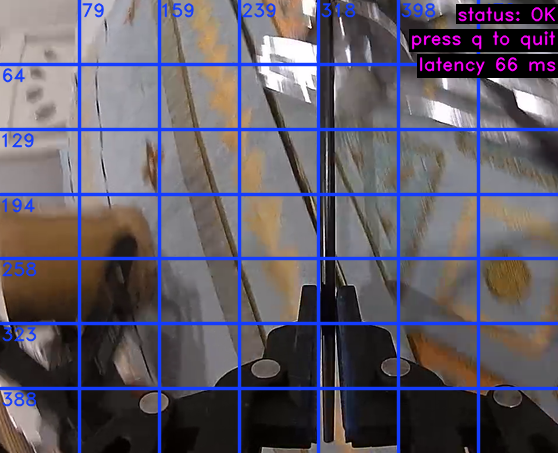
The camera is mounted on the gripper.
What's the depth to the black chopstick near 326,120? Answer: 0.129m.
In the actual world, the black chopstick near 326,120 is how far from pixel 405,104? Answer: 0.032m.
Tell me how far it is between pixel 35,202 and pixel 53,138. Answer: 0.504m.
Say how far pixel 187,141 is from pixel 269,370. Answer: 0.186m.
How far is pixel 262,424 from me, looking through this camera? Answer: 0.068m.
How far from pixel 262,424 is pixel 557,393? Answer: 0.105m.
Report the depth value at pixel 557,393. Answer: 0.089m.
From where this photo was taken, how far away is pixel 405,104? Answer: 0.128m.
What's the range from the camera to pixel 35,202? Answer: 0.953m.
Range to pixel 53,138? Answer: 0.590m.
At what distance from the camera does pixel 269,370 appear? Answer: 0.079m.
